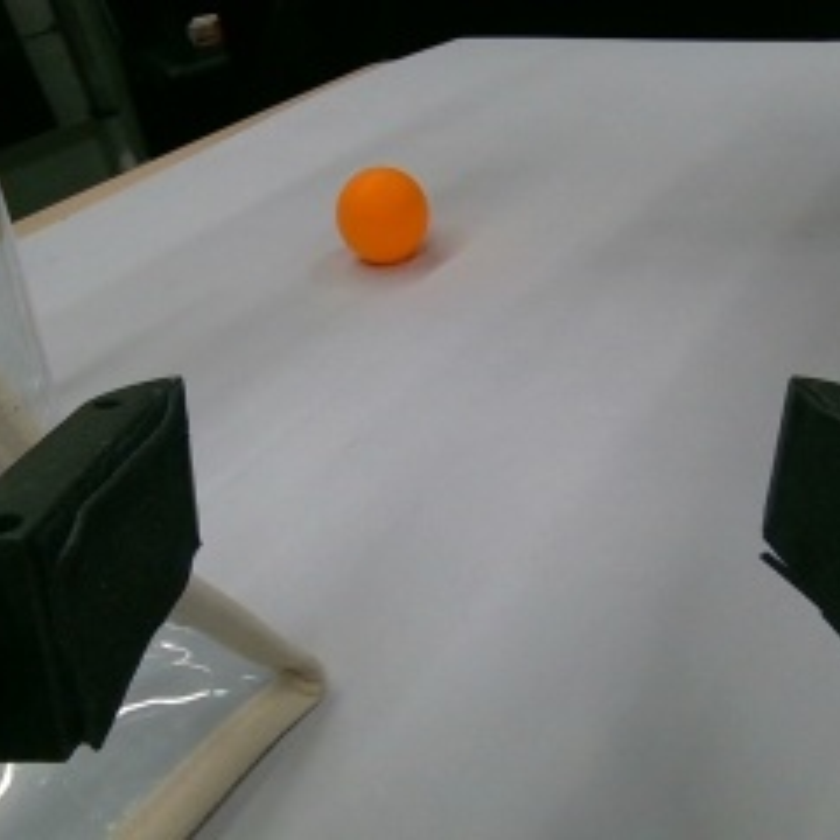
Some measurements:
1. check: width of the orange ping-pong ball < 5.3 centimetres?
Yes
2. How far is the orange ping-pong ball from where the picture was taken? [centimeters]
31.4 centimetres
